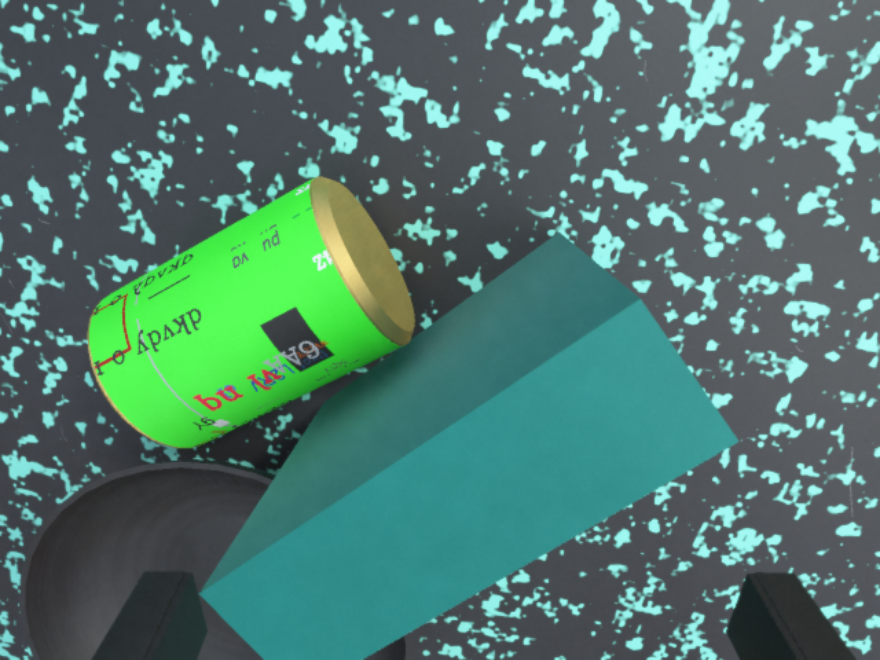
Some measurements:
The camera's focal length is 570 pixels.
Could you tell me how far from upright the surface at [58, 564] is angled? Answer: 35°
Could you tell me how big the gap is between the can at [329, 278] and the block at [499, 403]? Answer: 0.006 metres
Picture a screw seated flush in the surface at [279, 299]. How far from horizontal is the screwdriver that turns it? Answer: 83°
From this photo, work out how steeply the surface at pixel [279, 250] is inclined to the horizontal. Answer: 30°
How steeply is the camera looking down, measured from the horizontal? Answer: 73°
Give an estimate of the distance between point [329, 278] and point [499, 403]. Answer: 0.083 metres
